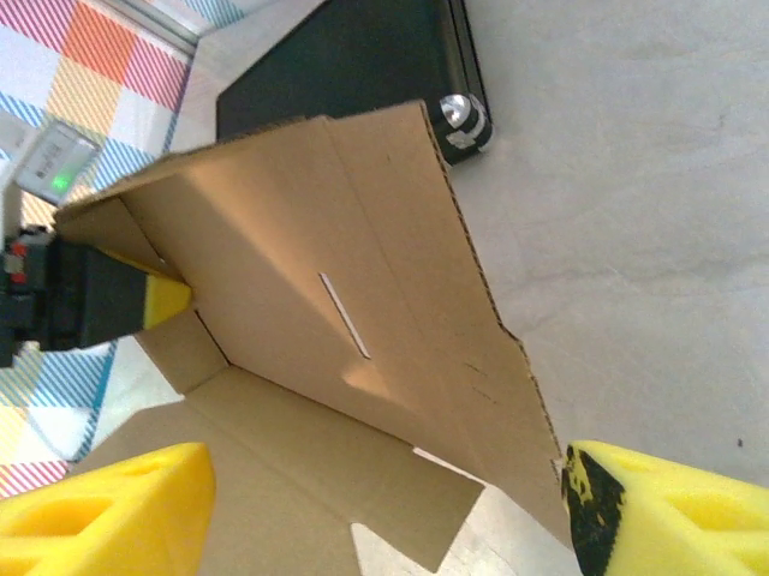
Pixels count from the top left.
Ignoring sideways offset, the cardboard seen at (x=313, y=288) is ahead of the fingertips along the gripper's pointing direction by four inches.
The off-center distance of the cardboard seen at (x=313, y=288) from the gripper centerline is one inch left.
